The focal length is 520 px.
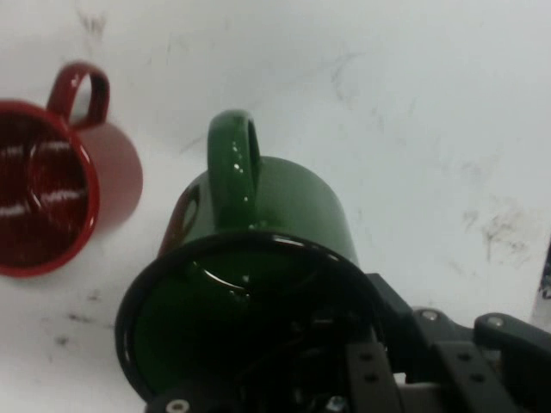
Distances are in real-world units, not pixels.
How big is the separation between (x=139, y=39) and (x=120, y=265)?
0.549 ft

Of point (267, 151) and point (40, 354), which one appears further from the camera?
point (40, 354)

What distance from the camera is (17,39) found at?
14.93 inches

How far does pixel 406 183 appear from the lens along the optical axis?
0.367 m

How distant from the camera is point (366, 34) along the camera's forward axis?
13.99 inches

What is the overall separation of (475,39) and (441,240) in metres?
0.138

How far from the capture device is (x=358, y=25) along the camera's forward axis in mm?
355

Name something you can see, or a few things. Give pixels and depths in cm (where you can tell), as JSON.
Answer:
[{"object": "red mug", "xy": [60, 197], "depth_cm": 39.0}, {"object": "green mug", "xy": [257, 283]}]

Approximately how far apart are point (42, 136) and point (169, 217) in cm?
10.6

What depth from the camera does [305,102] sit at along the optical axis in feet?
1.199

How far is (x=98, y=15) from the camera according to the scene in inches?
14.60

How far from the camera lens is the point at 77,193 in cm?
39.0

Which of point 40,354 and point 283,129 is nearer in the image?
point 283,129

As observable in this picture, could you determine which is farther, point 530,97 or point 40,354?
point 40,354

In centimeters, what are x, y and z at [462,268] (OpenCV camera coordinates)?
(13.2, 4.4, 37.2)

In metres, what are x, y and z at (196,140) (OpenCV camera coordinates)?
(-0.058, -0.047, 0.378)

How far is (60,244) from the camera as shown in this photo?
1.196 feet

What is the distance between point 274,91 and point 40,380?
11.63 inches
